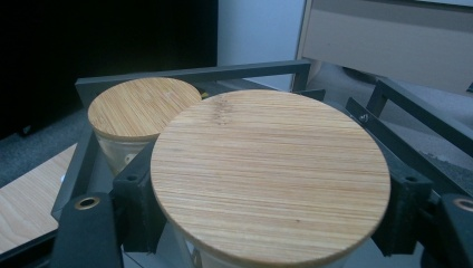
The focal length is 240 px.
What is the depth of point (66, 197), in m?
0.148
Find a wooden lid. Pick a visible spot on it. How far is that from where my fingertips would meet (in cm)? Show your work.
Where the fingertips would meet: at (255, 148), depth ≈ 11.2 cm
Wooden lid: at (270, 173), depth ≈ 6.7 cm
Ahead = object depth − fingertip depth = 6.7 − 11.2 = -4.5 cm
Right of the fingertips ≈ 0.1 cm
Down from the fingertips ≈ 0.4 cm
Straight-line distance = √(ahead² + right² + down²) = √((-4.5)² + 0.1² + 0.4²) = 4.5 cm
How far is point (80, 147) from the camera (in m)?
0.184
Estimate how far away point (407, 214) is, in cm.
6.9
